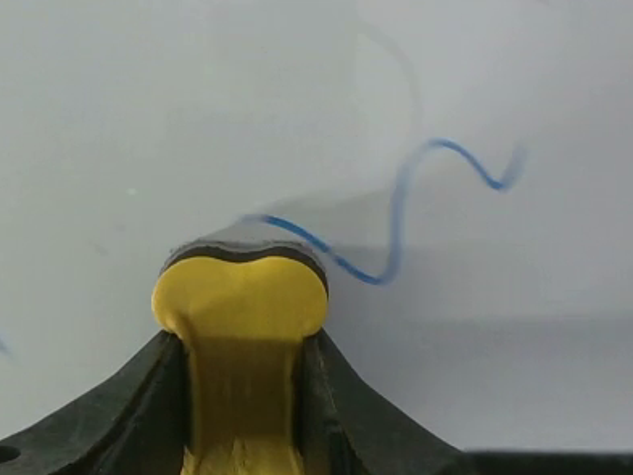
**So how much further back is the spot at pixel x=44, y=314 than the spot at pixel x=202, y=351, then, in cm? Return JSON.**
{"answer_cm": 3.2}

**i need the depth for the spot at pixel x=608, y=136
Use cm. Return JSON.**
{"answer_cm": 14.1}

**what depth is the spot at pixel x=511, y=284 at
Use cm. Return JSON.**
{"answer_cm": 15.0}

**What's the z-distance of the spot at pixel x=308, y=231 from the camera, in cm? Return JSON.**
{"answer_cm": 14.6}

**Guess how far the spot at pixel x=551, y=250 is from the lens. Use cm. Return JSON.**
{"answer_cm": 14.8}

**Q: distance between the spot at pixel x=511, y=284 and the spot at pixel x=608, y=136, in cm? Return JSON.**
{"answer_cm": 3.8}

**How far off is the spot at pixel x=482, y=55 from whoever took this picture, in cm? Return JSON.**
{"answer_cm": 13.6}

